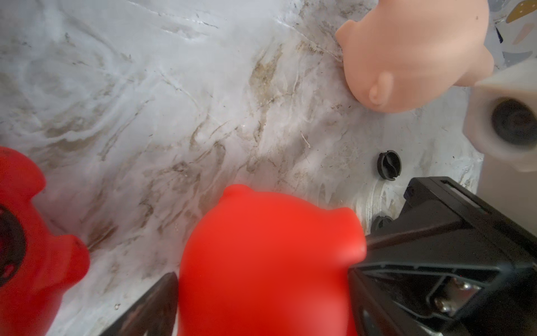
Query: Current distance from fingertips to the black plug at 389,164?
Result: 21.7 centimetres.
